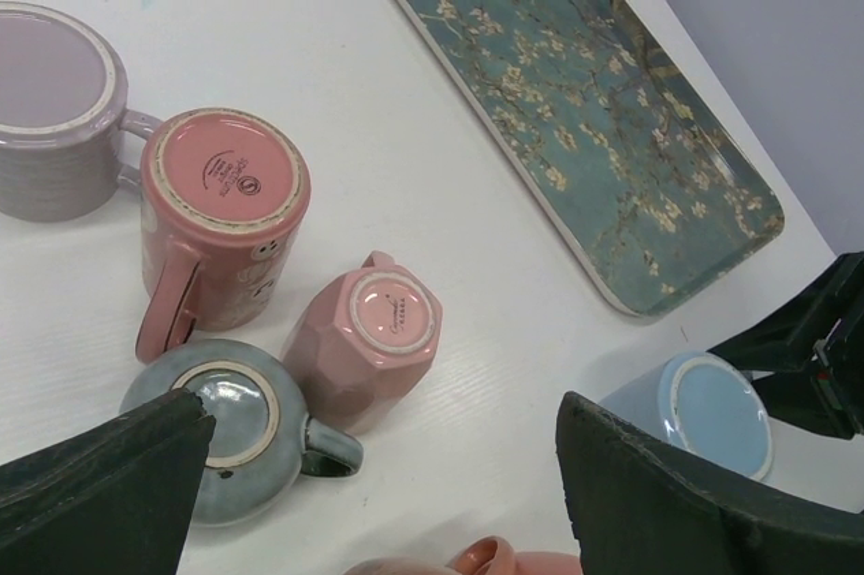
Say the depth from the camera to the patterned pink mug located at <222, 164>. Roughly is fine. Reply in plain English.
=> The patterned pink mug located at <222, 164> sits about 31 centimeters away.
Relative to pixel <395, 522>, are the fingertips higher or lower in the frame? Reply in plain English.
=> In the frame, the fingertips appear higher than pixel <395, 522>.
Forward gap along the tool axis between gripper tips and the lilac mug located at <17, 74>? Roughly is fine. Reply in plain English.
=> 22 centimeters.
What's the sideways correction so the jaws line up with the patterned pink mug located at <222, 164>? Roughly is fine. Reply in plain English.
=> Should be 9 centimeters left.
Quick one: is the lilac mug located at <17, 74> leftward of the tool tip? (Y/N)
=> Y
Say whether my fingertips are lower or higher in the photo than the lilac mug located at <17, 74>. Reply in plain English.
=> The fingertips are lower in the photo.
